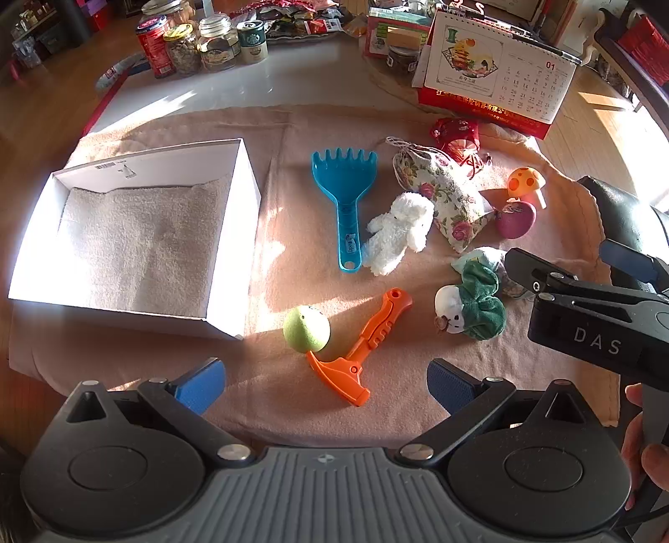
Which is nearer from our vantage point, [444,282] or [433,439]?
[433,439]

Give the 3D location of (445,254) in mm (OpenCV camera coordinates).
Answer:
(139, -42, 353)

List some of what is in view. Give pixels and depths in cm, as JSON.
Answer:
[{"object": "blue toy rake", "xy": [344, 200], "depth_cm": 35.7}, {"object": "pink cloth", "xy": [292, 267], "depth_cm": 34.2}, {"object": "orange toy hammer", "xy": [360, 348], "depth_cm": 31.1}, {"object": "white box", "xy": [234, 233], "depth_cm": 28.0}, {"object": "purple egg", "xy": [516, 219], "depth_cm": 34.2}, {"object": "green scrunchie", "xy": [480, 301], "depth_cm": 30.6}]

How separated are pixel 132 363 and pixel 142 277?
0.333 feet

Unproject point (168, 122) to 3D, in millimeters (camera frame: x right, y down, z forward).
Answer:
(-268, -280, 415)

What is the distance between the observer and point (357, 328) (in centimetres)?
32.6

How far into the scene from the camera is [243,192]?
11.56 inches

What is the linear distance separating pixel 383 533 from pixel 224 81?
2.021 feet

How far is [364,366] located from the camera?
31.4cm

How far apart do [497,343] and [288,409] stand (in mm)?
246

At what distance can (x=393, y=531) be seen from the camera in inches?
1.57

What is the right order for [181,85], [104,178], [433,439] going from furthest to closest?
1. [181,85]
2. [104,178]
3. [433,439]

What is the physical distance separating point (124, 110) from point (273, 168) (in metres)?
0.381

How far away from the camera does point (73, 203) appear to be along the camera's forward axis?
0.973 feet

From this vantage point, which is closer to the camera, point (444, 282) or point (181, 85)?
point (444, 282)

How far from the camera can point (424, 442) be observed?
6.5cm

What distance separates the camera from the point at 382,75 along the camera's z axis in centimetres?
42.3

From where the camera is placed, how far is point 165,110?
42.7cm
